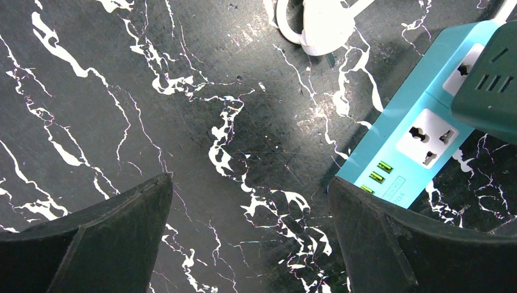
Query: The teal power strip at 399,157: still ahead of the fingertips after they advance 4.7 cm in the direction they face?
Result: no
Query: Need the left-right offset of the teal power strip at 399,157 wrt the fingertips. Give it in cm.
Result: 10.8 cm right
